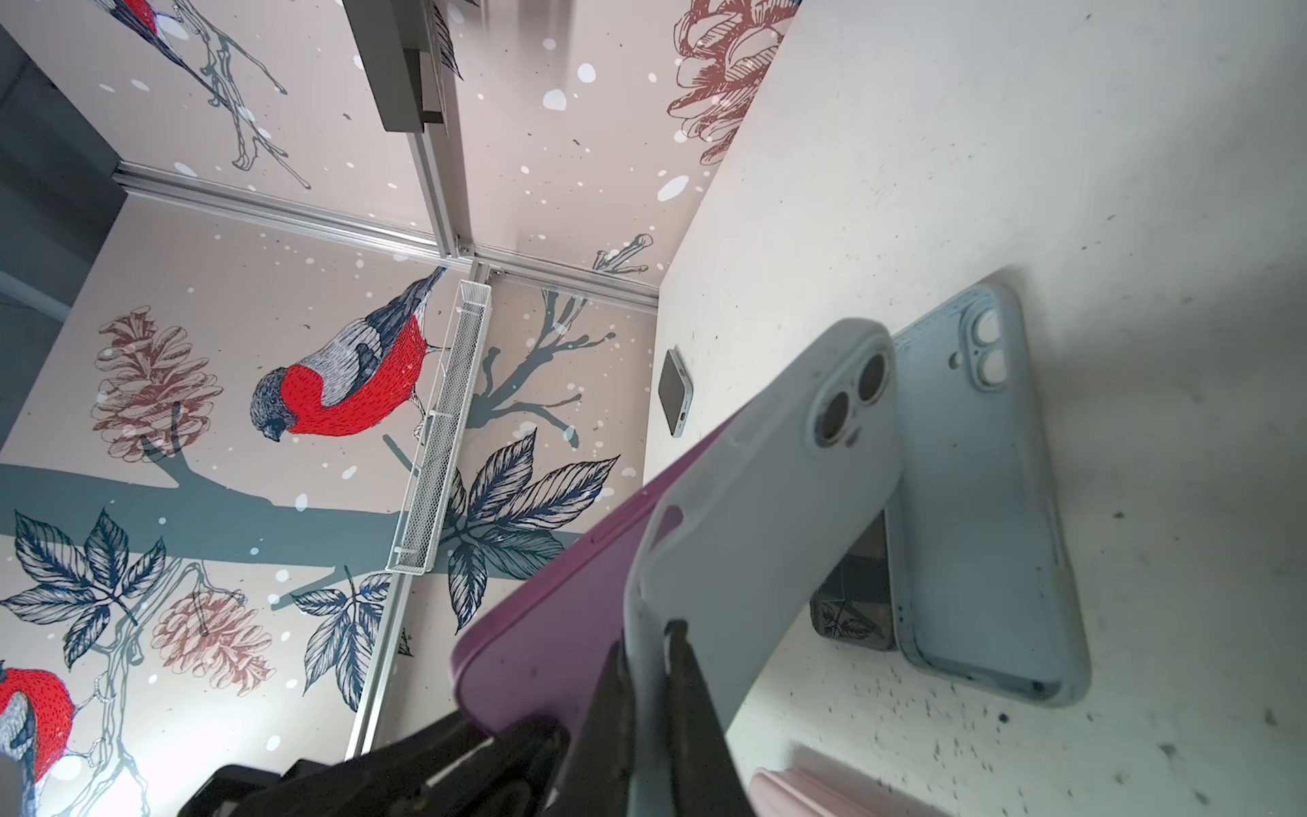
Figure out whether the grey case at (764, 508) or the spare case at (992, 495) is nearer the camera.
=> The grey case
